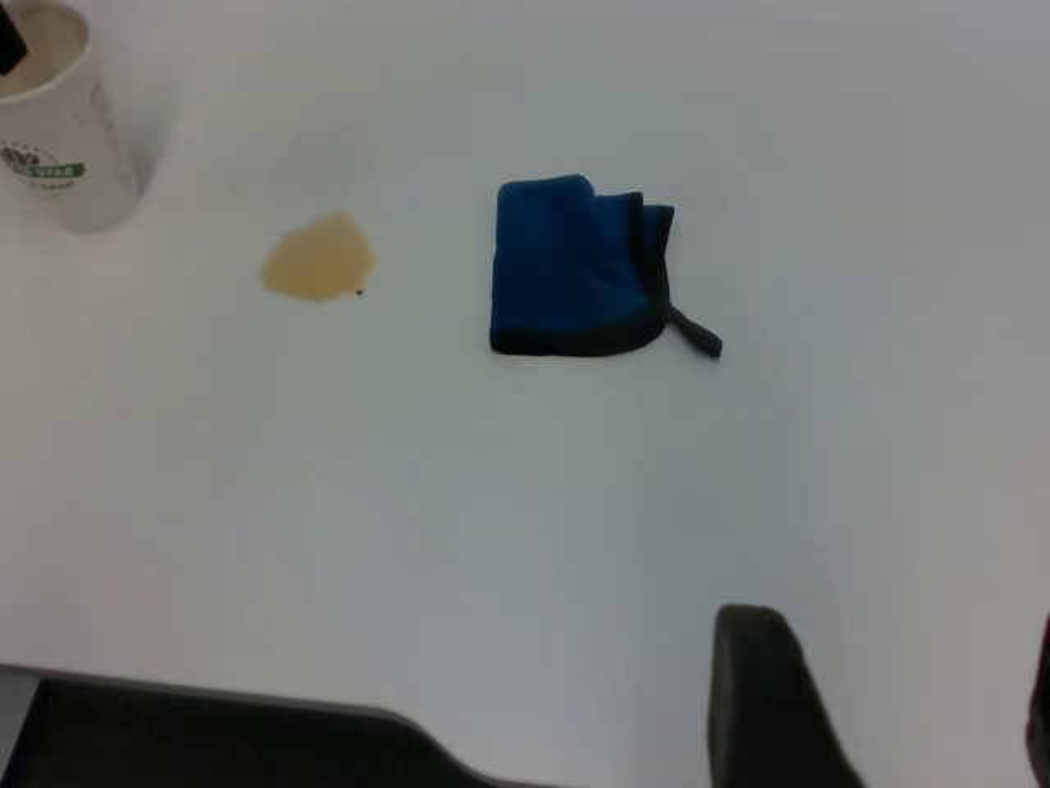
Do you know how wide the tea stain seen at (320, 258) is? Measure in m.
approximately 0.069m

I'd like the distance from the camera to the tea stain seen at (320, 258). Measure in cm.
approximately 61.4cm

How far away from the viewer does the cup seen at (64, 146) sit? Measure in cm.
approximately 56.5cm

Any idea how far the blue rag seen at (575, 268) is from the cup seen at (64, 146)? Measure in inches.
approximately 11.7in

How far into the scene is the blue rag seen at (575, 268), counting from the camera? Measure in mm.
approximately 590mm

